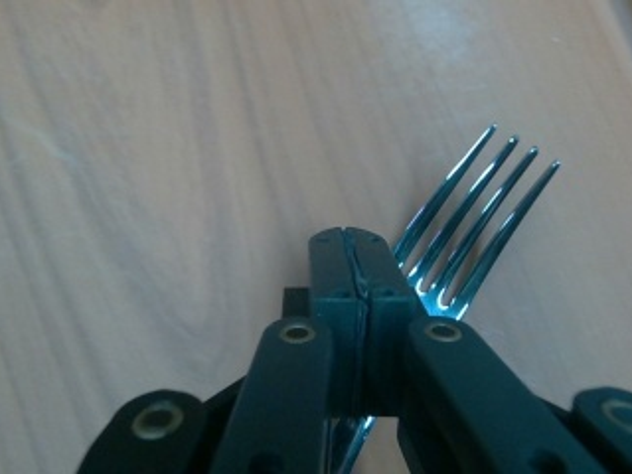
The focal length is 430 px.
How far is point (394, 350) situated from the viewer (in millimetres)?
76

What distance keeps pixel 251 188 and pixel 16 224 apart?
6.2 cm

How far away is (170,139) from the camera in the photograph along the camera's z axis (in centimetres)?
11.7

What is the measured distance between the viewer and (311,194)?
0.12m

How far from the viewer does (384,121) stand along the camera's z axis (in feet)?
0.40

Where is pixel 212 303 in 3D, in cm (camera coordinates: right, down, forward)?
(-2.7, 1.7, 11.1)

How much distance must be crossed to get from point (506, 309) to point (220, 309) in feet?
0.25

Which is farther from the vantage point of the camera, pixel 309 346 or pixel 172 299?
pixel 172 299

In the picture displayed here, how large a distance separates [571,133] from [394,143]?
0.05m

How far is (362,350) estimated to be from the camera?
7.6 centimetres

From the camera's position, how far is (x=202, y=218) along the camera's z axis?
0.11 metres

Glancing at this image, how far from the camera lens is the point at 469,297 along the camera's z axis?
114mm

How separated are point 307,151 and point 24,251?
79 mm

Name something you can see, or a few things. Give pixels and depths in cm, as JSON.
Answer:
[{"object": "metal fork", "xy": [474, 232], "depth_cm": 11.9}]

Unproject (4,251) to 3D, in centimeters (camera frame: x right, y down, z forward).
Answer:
(-8.1, 0.4, 10.9)

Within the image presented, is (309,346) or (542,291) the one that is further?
(542,291)

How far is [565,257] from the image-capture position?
0.12 m
